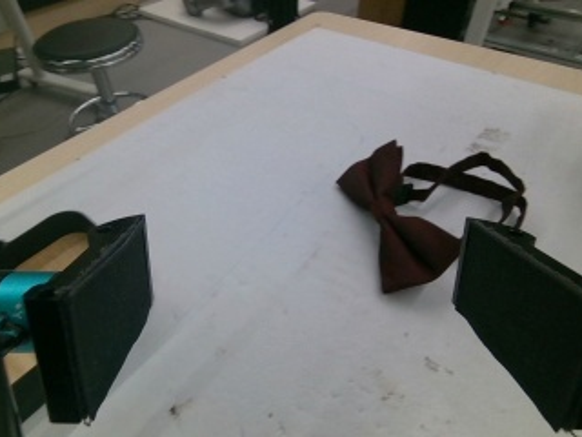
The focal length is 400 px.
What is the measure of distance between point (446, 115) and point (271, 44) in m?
0.299

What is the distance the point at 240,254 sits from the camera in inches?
11.13

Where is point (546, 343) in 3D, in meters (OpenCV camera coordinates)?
(0.046, 0.022, 0.074)

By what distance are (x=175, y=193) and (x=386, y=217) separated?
171mm

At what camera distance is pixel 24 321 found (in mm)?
68

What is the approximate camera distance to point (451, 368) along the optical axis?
0.749 feet

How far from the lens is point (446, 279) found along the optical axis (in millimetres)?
270

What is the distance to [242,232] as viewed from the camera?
0.973 ft

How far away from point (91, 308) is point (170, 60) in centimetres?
212.9

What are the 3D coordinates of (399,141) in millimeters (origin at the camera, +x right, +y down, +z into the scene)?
(102, -73, 381)

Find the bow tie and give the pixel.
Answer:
[399,221]

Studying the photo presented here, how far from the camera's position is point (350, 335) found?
24.1 cm

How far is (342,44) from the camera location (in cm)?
53.7

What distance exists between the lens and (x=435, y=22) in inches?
76.61

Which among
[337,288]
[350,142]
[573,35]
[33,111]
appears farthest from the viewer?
[573,35]

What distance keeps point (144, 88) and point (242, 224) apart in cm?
168.6

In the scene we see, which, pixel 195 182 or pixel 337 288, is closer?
pixel 337 288

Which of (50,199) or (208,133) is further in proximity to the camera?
(208,133)
